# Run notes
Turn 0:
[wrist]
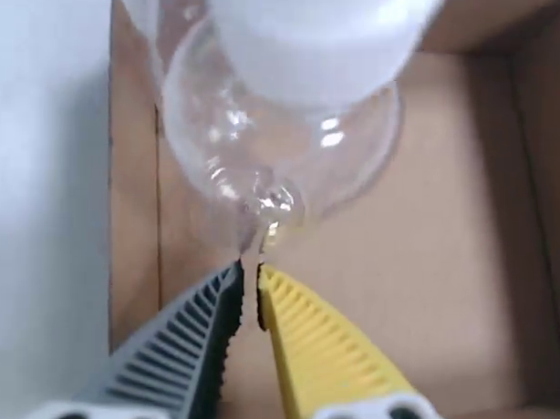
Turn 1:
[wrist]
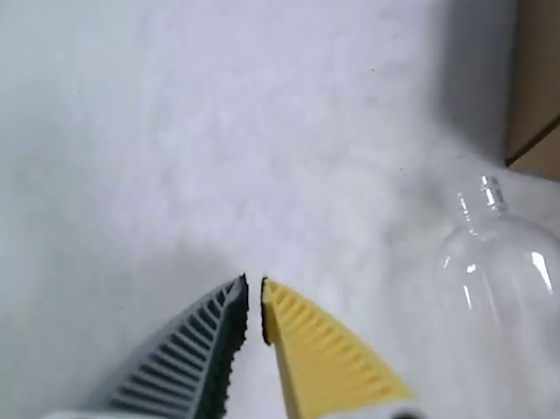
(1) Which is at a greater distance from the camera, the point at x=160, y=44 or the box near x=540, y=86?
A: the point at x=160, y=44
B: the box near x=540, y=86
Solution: A
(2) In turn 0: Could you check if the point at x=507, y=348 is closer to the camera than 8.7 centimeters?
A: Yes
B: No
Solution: B
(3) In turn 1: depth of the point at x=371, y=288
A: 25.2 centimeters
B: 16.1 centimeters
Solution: B
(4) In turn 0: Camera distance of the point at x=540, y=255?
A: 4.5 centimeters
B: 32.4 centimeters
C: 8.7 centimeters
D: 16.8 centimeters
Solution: D
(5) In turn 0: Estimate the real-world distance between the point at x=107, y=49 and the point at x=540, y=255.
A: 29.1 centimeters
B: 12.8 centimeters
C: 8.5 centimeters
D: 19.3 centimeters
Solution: D
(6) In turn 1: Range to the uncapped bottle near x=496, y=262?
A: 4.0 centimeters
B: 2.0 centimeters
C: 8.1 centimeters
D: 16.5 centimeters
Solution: D
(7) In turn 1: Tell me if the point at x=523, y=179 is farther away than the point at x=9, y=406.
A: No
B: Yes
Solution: B
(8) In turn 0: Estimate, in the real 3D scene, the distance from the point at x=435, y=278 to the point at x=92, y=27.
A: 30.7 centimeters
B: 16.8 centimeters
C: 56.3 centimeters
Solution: B
